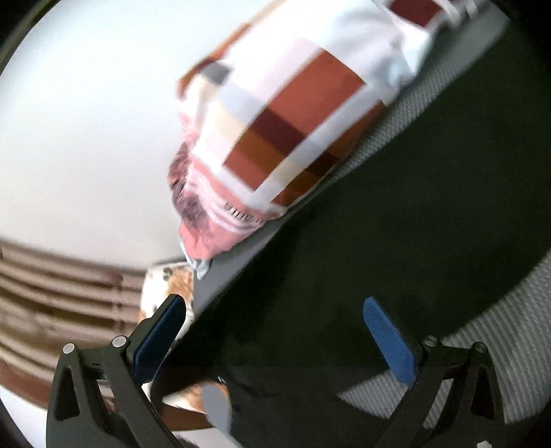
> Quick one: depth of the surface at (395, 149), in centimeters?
16.6 centimeters
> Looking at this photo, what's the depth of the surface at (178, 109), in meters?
0.302 meters
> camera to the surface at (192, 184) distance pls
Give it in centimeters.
30.4 centimeters
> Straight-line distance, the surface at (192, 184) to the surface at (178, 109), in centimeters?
15.5 centimeters
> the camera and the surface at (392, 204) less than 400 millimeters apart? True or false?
True
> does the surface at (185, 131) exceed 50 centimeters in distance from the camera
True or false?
False
